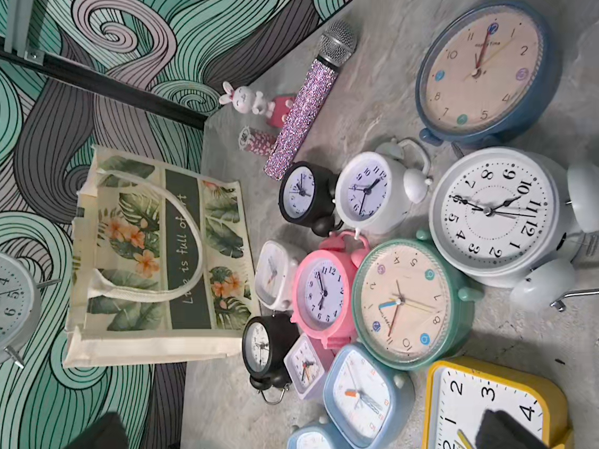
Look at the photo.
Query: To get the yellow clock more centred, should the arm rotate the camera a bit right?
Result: Yes
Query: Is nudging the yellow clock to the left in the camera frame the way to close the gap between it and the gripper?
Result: Yes
